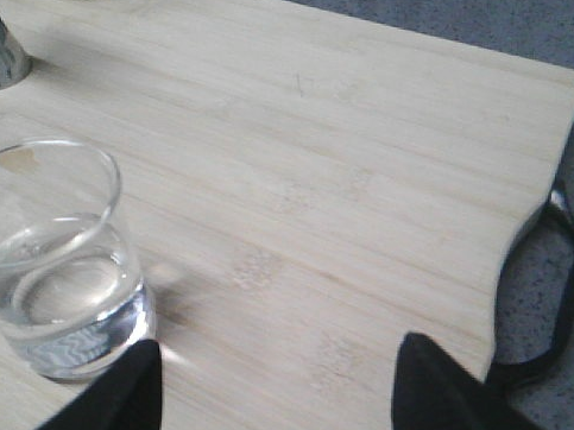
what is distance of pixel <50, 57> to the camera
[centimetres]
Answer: 31.3 centimetres
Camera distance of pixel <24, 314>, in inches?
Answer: 6.1 inches
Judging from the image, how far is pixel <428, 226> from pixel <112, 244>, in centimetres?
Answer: 12.0 centimetres
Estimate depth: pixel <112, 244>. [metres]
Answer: 0.160 metres
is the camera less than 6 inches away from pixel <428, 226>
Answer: no
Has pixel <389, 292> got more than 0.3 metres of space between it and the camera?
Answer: no
